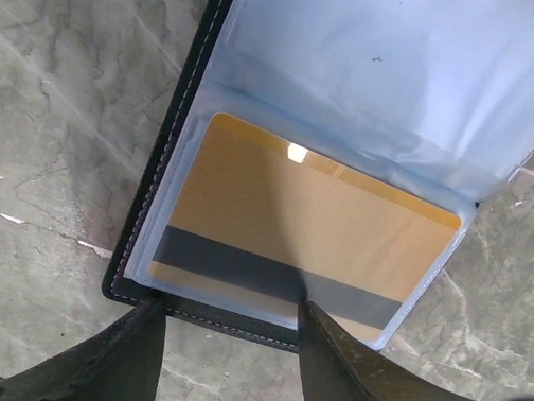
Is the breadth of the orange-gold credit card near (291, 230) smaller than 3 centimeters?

no

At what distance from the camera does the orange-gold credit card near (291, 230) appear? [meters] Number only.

0.136

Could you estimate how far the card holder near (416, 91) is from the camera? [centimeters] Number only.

12.1

